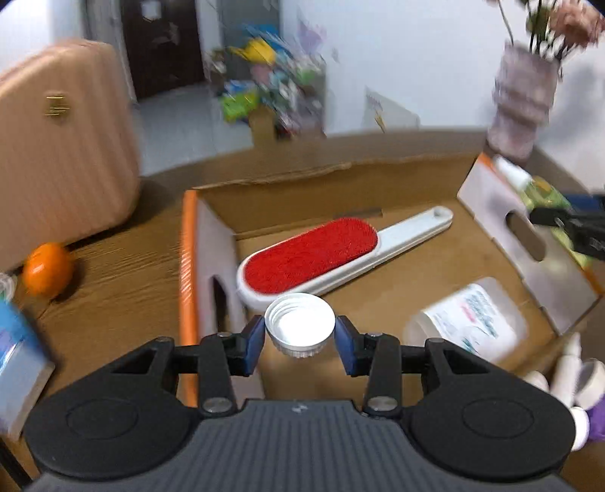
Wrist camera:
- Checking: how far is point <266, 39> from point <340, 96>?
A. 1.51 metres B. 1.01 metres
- B.
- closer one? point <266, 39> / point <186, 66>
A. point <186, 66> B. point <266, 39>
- B.
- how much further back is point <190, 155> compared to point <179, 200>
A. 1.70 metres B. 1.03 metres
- A.
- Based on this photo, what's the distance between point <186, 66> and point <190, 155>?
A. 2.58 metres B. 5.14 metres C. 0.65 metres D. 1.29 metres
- A.
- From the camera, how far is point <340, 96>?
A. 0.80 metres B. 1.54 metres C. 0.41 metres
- B.
